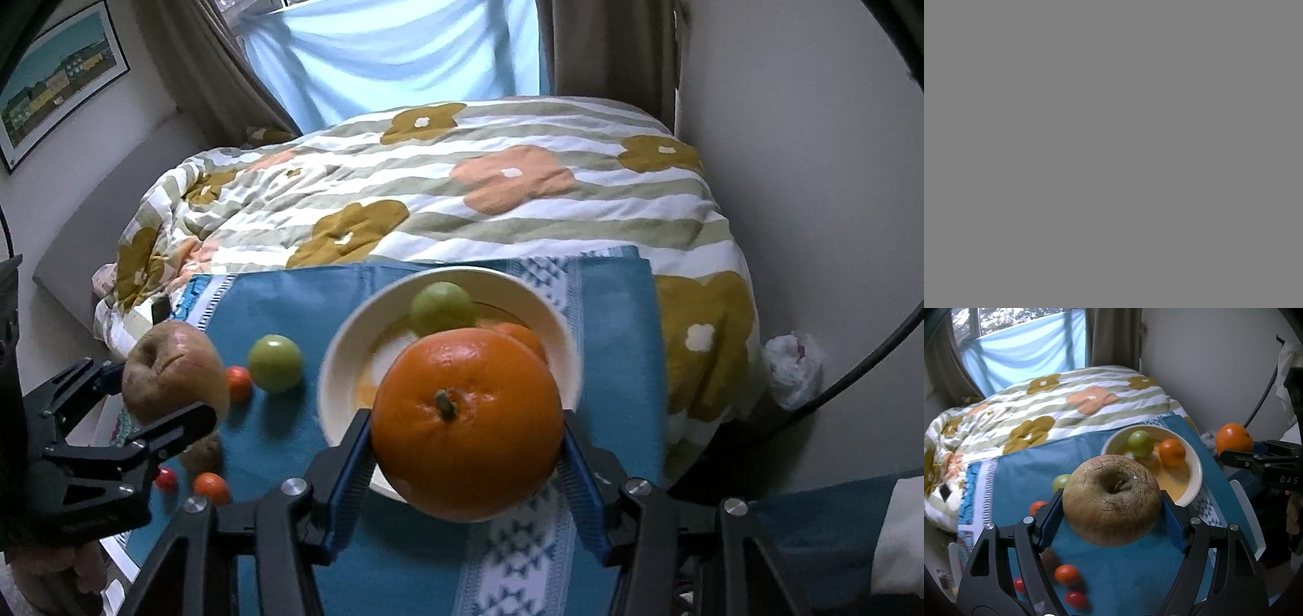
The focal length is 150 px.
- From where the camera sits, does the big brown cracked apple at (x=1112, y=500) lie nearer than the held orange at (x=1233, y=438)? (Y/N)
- Y.
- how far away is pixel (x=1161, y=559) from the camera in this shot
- About 0.177 meters from the camera.
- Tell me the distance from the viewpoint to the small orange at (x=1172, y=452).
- Around 0.256 meters.
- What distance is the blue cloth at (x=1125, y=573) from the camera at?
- The blue cloth at (x=1125, y=573) sits about 0.165 meters away.
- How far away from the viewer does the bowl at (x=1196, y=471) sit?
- Looks like 0.255 meters.
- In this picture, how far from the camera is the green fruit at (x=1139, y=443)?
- Around 0.269 meters.
